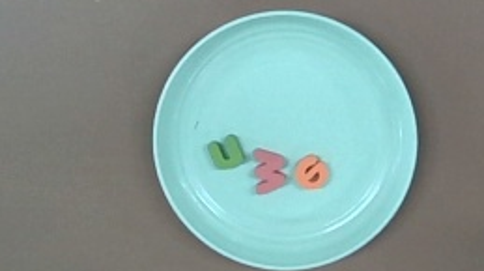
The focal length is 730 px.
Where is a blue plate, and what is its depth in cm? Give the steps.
Location: (290, 83)
Edge pixels: (154, 141), (415, 141)
Size in the image = 415 - 154 = 261 px
Real size ≈ 19.8 cm
Distance from the camera = focal length · real size / size in the image = 730 · 19.8 / 261 = 55.4 cm
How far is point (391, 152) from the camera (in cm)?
55.6
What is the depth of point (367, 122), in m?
0.558
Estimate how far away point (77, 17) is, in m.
0.558
